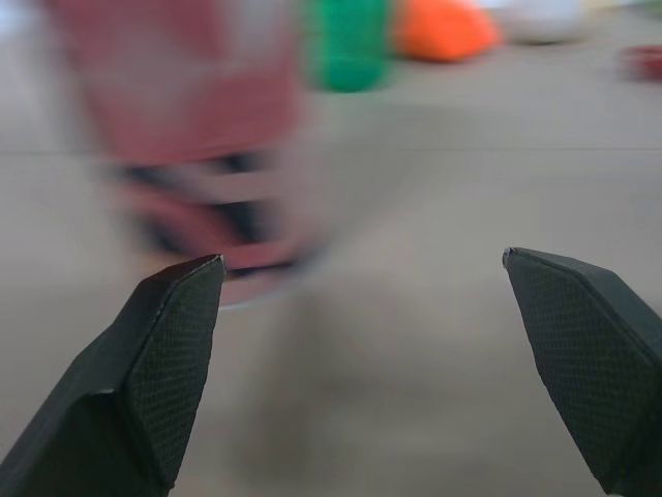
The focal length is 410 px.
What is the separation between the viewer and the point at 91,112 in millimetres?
95

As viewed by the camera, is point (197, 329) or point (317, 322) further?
point (317, 322)

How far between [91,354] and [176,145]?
0.059 m

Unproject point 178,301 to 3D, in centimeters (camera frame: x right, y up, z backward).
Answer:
(-2.7, -0.9, -7.1)

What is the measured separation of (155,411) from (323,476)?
4.8 cm

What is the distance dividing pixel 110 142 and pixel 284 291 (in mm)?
74

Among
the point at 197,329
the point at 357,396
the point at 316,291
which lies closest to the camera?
the point at 197,329

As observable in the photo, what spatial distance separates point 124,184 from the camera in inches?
4.22

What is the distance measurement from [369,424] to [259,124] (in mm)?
83

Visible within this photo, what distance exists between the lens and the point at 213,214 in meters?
0.117

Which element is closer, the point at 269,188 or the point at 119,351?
the point at 119,351

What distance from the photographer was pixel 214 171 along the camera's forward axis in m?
0.110

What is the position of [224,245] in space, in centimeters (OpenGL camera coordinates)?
(-3.3, 0.1, -12.4)

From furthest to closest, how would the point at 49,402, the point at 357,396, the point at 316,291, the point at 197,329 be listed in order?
the point at 316,291, the point at 357,396, the point at 197,329, the point at 49,402

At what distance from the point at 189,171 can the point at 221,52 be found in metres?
0.031

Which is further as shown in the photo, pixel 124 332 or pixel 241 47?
pixel 241 47

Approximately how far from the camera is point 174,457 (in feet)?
0.225

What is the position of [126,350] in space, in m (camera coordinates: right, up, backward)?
(-0.031, -0.015, -0.060)

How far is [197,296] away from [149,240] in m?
0.049

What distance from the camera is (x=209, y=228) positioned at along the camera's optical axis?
0.119 m

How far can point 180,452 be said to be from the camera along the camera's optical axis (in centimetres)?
7.1

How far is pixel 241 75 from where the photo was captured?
9.9cm

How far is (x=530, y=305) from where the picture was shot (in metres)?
0.090
